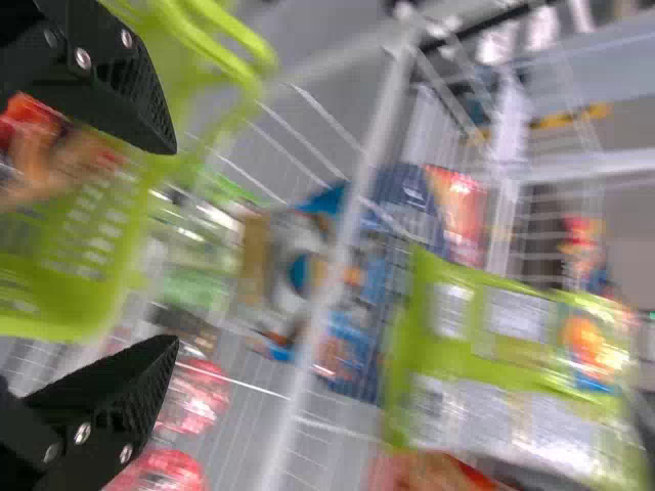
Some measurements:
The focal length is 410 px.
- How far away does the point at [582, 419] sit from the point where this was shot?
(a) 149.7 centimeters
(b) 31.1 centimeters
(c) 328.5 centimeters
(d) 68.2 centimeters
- b
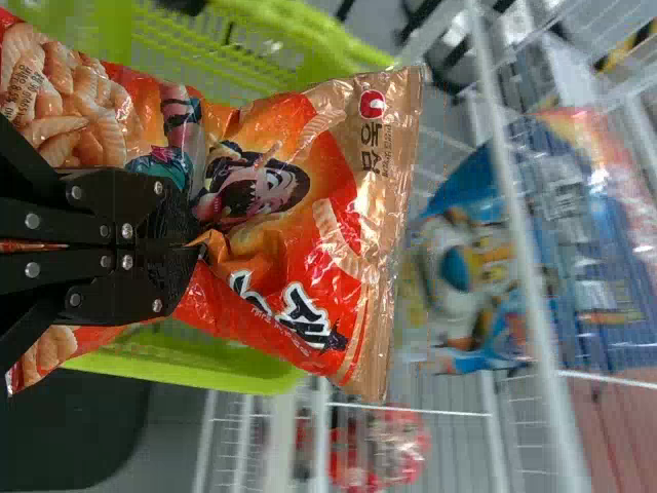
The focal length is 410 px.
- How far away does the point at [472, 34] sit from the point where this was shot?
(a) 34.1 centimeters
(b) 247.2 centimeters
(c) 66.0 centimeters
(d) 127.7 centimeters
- a
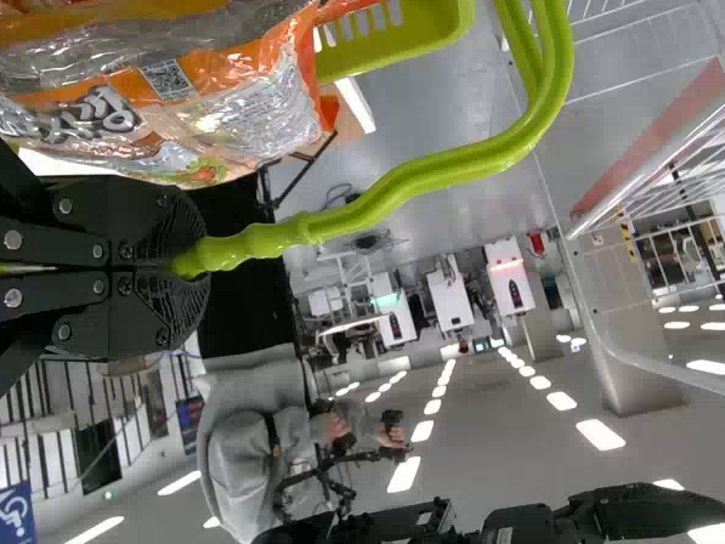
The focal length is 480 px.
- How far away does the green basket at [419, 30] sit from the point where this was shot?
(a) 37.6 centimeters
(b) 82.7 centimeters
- a
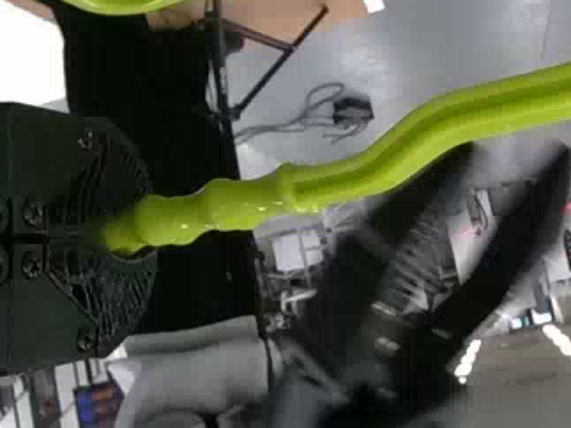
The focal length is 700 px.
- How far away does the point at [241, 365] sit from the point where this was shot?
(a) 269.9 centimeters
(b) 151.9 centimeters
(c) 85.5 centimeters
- b
